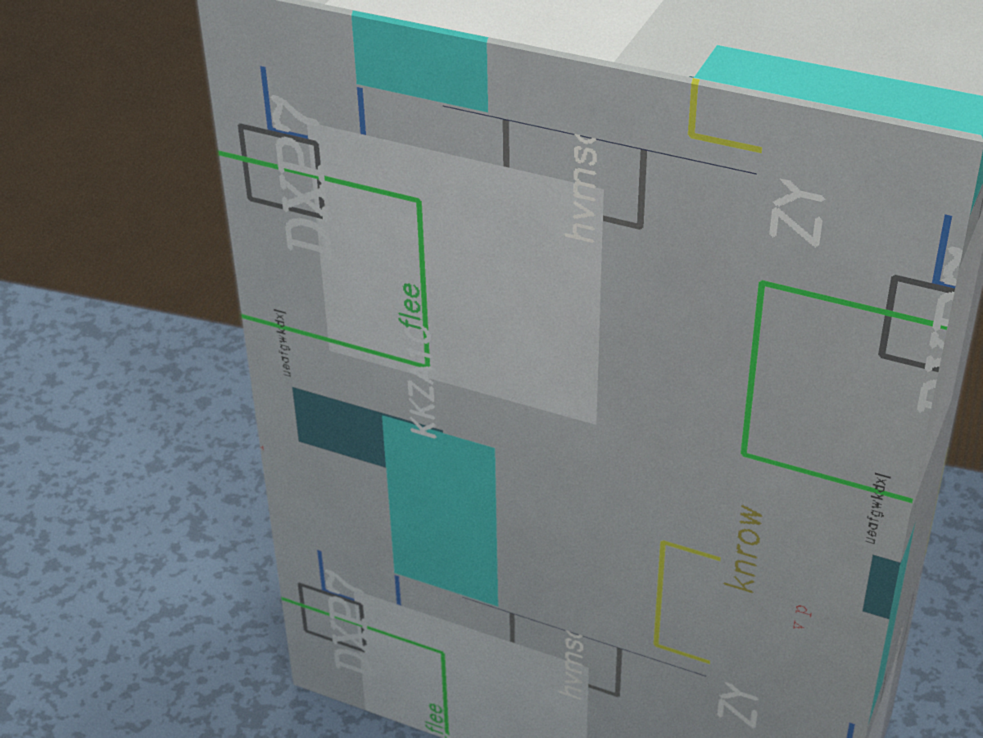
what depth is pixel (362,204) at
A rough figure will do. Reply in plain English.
It's roughly 36 centimeters from the lens.
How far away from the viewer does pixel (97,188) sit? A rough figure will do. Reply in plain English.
The camera is 208 centimeters from pixel (97,188).
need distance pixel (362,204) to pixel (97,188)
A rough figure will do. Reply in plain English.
Approximately 180 centimeters.
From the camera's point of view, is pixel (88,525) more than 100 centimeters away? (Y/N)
N
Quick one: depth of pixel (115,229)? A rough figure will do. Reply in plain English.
Roughly 201 centimeters from the viewpoint.
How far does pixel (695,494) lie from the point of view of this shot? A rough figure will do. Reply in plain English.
Estimated at 37 centimeters.
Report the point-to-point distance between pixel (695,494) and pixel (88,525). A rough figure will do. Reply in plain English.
Approximately 24 centimeters.
